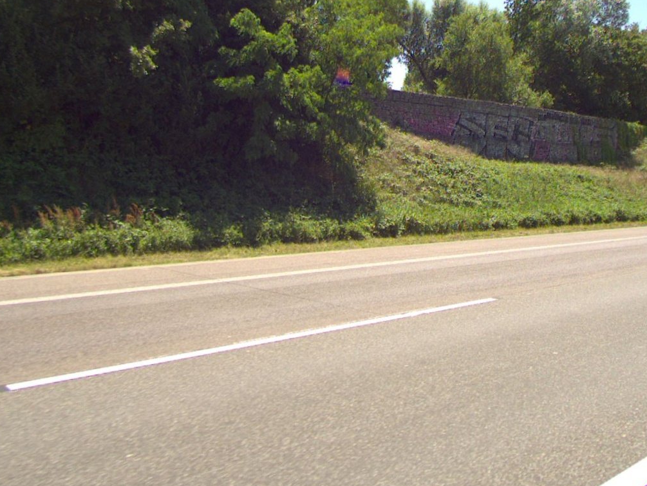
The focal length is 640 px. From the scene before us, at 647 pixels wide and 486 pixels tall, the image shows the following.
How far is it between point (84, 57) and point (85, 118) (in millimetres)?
2873

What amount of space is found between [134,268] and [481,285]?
20.2 feet

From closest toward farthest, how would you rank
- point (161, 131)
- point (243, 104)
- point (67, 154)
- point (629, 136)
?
point (67, 154) → point (161, 131) → point (243, 104) → point (629, 136)

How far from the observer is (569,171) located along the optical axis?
34056 millimetres

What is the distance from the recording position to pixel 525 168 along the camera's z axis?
31823mm

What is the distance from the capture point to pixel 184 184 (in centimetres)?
1851

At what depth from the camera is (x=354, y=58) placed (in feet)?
68.3

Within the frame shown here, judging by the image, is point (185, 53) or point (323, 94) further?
point (323, 94)

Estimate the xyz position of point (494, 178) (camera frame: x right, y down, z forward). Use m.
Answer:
(7.54, -2.76, 28.13)

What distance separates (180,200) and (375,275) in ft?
26.9

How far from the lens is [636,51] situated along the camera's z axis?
54.5 m

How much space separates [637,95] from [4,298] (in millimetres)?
54824

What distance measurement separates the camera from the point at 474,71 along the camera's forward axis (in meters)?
38.3

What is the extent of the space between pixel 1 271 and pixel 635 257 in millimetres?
12454

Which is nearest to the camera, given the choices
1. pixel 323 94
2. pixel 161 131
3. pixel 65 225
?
pixel 65 225

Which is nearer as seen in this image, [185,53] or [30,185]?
[30,185]

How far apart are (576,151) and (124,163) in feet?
102

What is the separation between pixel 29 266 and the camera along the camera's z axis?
12087 mm

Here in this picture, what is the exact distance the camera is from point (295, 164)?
72.8 ft

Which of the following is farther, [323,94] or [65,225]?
[323,94]

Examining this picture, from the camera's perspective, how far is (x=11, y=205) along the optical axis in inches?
574

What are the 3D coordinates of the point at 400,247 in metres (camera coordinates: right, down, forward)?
(1.91, 0.10, 15.79)

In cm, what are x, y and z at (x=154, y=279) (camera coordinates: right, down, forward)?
(-273, 56, 1041)
